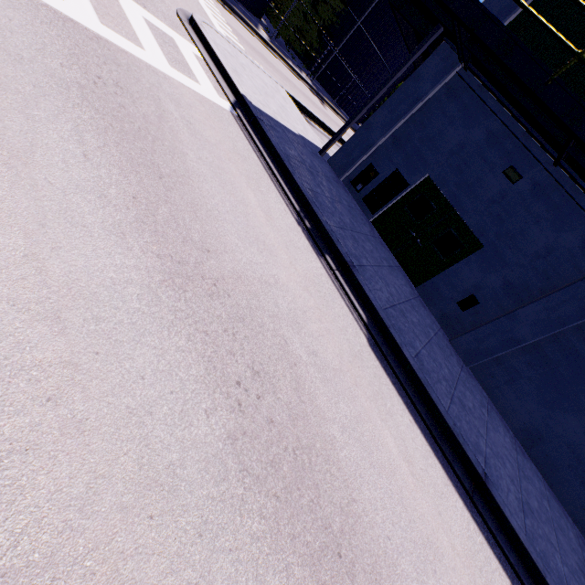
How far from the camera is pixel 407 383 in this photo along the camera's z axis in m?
6.03

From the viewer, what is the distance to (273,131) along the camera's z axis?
8.57 meters

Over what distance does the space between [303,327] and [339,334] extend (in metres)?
1.01

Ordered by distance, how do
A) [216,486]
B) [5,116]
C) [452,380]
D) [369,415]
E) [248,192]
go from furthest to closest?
[452,380] > [248,192] > [369,415] > [5,116] > [216,486]

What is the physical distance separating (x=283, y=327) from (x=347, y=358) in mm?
1477

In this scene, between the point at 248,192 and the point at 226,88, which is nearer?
the point at 248,192

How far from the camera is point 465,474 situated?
564 cm

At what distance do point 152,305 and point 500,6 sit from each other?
12.1 metres

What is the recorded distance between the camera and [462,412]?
6.79 metres

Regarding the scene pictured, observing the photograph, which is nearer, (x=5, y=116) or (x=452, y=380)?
(x=5, y=116)

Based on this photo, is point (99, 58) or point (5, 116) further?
point (99, 58)

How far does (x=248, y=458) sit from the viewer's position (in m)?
2.79

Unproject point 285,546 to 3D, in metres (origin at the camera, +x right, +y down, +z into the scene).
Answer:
(-0.06, 2.24, 2.59)

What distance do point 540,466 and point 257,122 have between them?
1283 cm

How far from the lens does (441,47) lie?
9102mm

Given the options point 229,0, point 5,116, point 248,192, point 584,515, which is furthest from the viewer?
point 229,0

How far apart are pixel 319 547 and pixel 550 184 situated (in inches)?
401

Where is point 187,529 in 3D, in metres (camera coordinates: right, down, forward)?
(-0.77, 1.75, 2.16)

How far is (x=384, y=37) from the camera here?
2995 centimetres

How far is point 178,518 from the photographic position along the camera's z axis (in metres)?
2.15

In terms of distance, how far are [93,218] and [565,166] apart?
10.6m

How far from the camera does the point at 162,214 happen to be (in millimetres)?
3781

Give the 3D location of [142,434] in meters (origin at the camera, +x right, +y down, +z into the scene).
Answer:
(-1.17, 1.11, 2.28)
